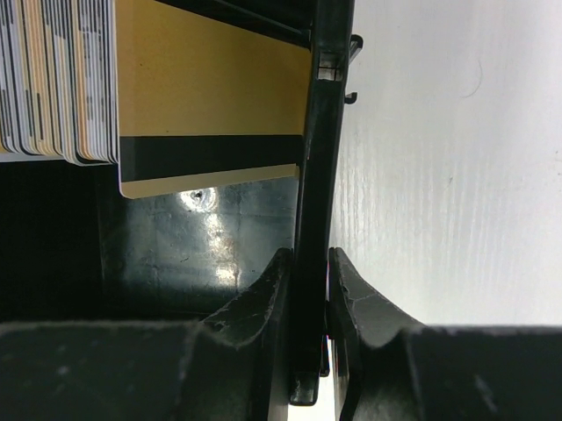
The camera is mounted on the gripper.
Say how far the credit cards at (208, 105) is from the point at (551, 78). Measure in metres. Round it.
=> 0.17 m
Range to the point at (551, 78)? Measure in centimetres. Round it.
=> 18 cm
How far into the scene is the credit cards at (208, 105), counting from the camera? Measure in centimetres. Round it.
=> 12 cm
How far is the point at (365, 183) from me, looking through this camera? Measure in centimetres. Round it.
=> 19 cm
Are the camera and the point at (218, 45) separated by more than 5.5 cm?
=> Yes
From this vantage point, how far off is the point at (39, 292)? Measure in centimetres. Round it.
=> 17 cm
